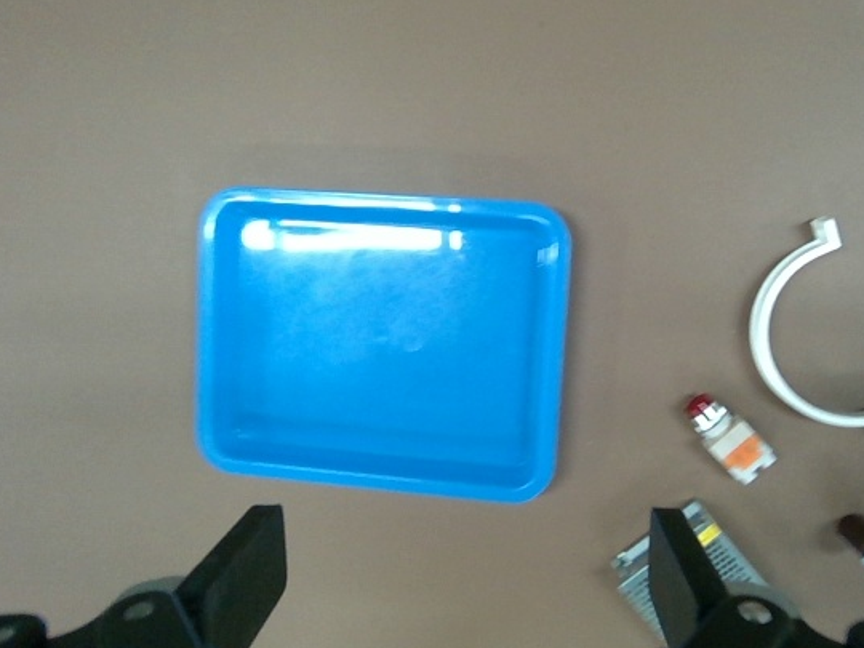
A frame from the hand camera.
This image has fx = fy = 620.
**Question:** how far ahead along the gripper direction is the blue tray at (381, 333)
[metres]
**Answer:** 0.418 metres

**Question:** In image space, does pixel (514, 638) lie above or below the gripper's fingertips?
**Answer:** Below

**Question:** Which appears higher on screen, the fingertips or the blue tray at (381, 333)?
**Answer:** The blue tray at (381, 333)

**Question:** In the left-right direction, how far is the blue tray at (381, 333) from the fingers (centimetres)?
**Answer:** Left 10.7 centimetres

